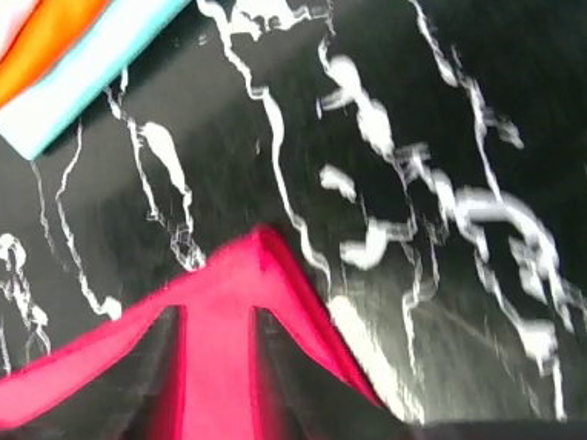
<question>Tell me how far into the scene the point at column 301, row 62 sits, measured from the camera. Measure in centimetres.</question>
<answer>17.8 centimetres</answer>
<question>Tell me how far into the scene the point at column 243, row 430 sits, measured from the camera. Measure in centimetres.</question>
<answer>21.1 centimetres</answer>
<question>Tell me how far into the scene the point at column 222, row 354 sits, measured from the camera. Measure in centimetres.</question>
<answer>20.9 centimetres</answer>
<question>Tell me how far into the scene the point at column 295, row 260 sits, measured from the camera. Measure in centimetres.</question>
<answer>19.0 centimetres</answer>
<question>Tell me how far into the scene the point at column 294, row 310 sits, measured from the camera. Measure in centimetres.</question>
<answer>18.8 centimetres</answer>
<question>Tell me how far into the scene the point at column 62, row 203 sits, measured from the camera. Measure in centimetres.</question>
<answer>23.5 centimetres</answer>
